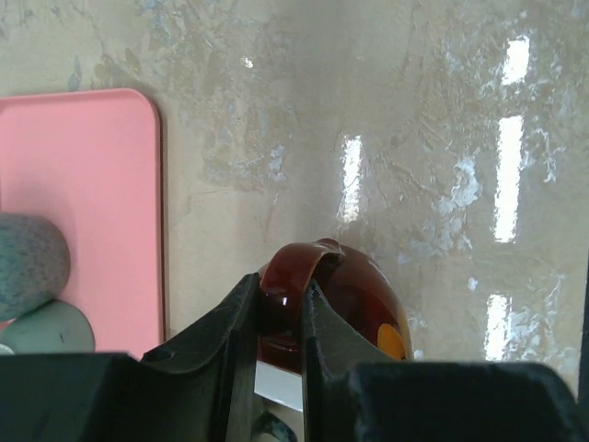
Q: Tell me how much more distant the surface at (438, 256) is than the surface at (377, 301).
A: 3.8in farther.
Q: Next: the surface at (302, 29) or the surface at (571, 210), which is closer to the camera?
A: The surface at (571, 210) sits closer.
Q: Could you estimate how far the surface at (195, 191) is from the camera?
A: It's 12.8in away.
Q: Distance of the surface at (438, 256) relative to the surface at (377, 301)?
A: 4.7in
Q: How far does the surface at (256, 138) lie from the point of view of this shot?
A: Somewhere near 11.9in.
Q: Say the depth of the surface at (175, 253).
A: Its depth is about 13.3in.
Q: Please estimate how far the surface at (175, 253) lies from the surface at (302, 29).
A: approx 8.8in
Q: Using depth, how far is the surface at (256, 138) from the surface at (571, 210)?
A: I get 9.4in.
